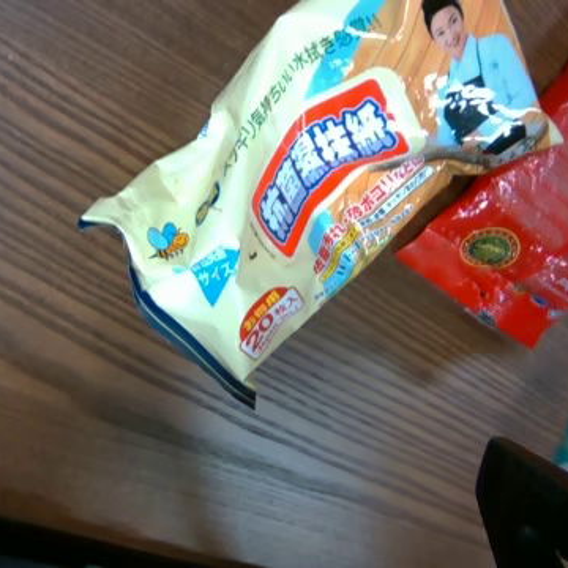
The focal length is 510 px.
[request] how far do my fingers have to go to hit the yellow snack bag seen at (377,101), each way
[reply] Right by 2.5 in, up by 1.9 in, forward by 6.0 in
[request] Estimate how far the red packet seen at (500,250) sits to the left or right of the gripper tips.
[reply] Right by 5.8 in
[request] How far must you still advance to be level with the red packet seen at (500,250)?
[reply] About 7.1 in
